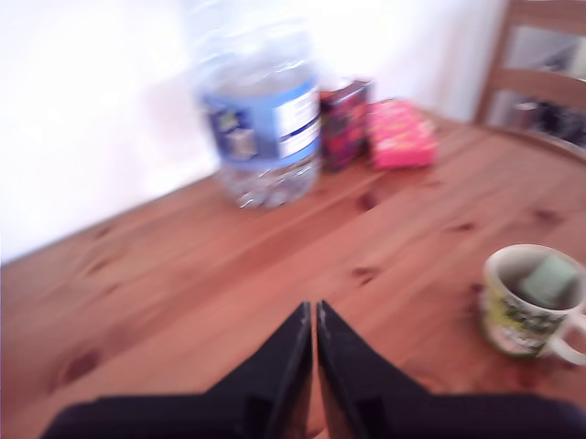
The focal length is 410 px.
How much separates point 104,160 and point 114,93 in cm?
9.0

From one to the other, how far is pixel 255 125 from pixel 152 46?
16.4 cm

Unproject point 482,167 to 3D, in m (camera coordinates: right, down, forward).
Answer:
(0.290, -0.086, 0.642)

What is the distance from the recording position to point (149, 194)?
2.023 ft

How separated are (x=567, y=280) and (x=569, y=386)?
0.314 feet

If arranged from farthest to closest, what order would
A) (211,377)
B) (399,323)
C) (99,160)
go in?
(99,160)
(399,323)
(211,377)

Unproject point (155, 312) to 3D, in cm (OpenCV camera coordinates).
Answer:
(-15.7, 10.0, 46.5)

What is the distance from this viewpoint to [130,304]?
0.48 meters

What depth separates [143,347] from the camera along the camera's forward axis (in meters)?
0.43

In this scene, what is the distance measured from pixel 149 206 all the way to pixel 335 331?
1.851 feet

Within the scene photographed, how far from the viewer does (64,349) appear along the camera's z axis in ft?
1.42

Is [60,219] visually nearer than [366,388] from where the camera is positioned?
No

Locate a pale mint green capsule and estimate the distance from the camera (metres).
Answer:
[551,280], 0.389 metres

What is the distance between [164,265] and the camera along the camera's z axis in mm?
520

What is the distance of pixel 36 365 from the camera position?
1.379 feet

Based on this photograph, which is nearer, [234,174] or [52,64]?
[52,64]

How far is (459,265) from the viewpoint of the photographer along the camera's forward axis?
0.49 meters

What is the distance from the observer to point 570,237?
1.695 feet
